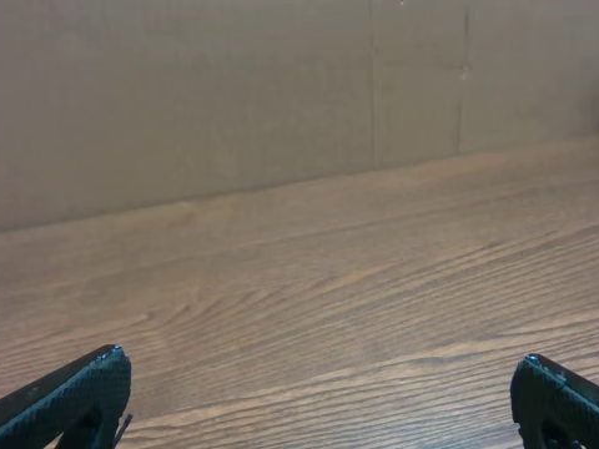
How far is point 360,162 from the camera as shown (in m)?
0.633

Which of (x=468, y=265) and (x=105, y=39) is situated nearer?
(x=468, y=265)

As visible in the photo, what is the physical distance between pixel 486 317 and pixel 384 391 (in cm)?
11.6

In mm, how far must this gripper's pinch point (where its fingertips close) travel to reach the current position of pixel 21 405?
57

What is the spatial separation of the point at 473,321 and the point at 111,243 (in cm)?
43.4

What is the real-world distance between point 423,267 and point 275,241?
176 mm

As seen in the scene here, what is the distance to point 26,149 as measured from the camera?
1.818 ft

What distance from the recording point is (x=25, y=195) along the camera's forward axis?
1.909ft

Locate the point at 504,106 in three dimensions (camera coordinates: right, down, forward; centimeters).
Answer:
(33.0, -18.9, 62.9)

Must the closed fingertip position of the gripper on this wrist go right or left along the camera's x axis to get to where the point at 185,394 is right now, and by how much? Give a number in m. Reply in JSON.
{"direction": "left", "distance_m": 0.089}

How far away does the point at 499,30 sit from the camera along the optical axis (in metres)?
0.572

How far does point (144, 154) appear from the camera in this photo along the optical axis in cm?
57.9

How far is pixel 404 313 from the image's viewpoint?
1.150 ft

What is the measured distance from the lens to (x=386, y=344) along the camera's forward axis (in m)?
0.321

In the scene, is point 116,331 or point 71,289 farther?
point 71,289

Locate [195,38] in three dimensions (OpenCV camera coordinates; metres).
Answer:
(-0.131, -0.237, 0.521)

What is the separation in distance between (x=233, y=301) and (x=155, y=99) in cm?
31.2

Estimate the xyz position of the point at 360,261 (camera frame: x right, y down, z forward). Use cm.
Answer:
(6.5, 3.9, 42.8)

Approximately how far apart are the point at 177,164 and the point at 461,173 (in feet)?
1.360

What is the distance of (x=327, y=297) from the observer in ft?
1.254

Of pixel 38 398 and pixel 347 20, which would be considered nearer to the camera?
pixel 38 398

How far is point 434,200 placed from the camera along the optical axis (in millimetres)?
528

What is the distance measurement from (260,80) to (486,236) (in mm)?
354

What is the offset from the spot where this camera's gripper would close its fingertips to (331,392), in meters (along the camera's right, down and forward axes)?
(0.018, 0.087, 0.194)

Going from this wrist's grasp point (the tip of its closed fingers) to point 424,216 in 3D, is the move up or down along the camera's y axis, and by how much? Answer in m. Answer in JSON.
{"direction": "up", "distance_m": 0.044}

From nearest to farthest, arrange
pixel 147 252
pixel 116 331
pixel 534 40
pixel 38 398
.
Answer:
1. pixel 38 398
2. pixel 116 331
3. pixel 147 252
4. pixel 534 40

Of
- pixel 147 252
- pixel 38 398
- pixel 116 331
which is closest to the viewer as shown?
pixel 38 398
